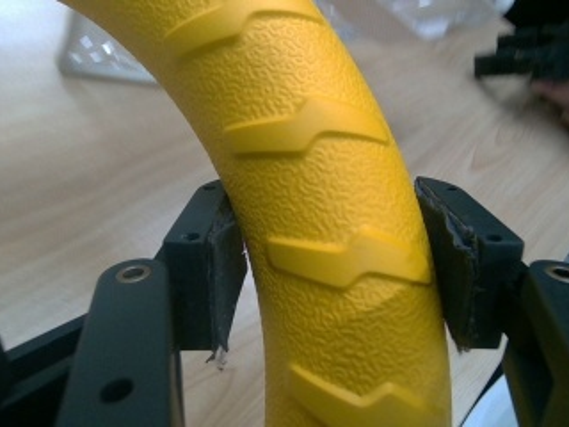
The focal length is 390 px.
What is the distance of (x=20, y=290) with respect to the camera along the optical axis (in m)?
0.182

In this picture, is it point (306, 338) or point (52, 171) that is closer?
point (306, 338)

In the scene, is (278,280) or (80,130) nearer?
(278,280)

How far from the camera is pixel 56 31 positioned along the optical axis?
26.7 centimetres

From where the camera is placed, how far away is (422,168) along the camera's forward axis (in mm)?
304

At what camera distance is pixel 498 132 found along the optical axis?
361 mm

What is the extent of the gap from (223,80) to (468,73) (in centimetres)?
41.1

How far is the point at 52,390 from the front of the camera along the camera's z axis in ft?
0.209

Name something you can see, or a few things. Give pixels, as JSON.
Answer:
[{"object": "ring", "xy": [315, 203]}]

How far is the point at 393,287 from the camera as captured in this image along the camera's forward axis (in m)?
0.065

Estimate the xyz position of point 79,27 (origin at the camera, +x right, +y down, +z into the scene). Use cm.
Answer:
(-14.1, -12.8, 27.1)

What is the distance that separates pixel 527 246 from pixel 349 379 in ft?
0.965

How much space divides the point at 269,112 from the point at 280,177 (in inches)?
0.44

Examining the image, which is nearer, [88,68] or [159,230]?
[159,230]

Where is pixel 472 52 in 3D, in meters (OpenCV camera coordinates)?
(0.215, -0.184, 0.429)

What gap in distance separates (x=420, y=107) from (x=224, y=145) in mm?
315

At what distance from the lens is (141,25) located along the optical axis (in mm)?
73

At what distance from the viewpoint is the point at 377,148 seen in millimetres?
71
